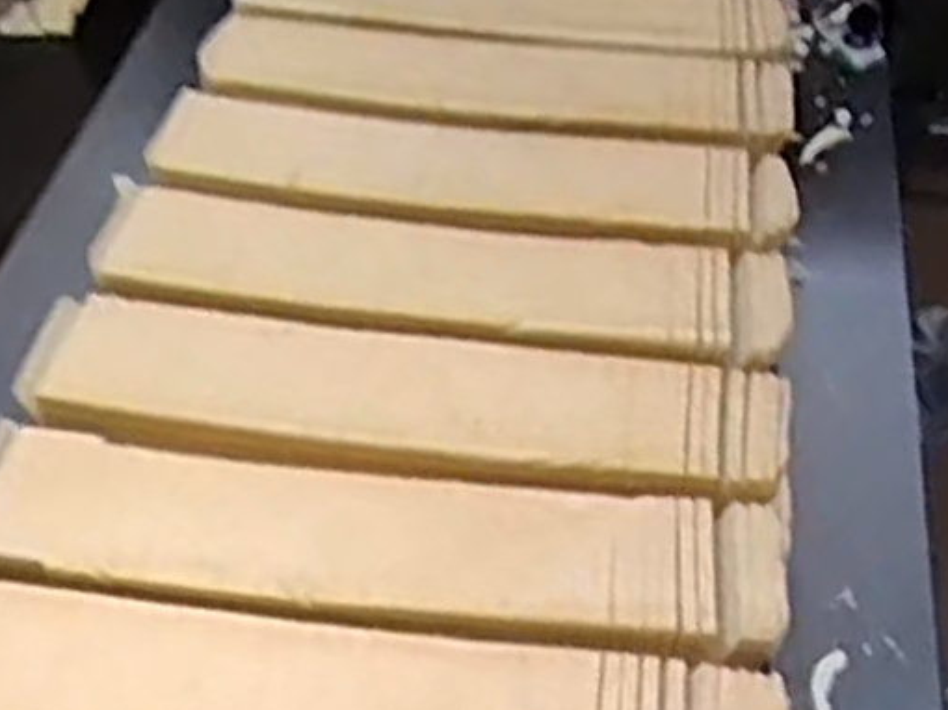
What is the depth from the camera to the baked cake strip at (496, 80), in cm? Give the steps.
Edge pixels: (198, 54), (794, 110)
Actual size parallel to the image plane ≈ 37.6 cm
Apparent size = √((794 - 198)² + (110 - 54)²) = 599 px
Focal length ≈ 1320 px
Depth = focal length × actual size / apparent size = 1320 × 37.6 / 599 = 82.9 cm
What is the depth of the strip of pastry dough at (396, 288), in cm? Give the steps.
Edge pixels: (97, 239), (792, 315)
Actual size parallel to the image plane ≈ 37.9 cm
Apparent size = √((792 - 97)² + (315 - 239)²) = 699 px
Depth = focal length × actual size / apparent size = 1320 × 37.9 / 699 = 71.6 cm
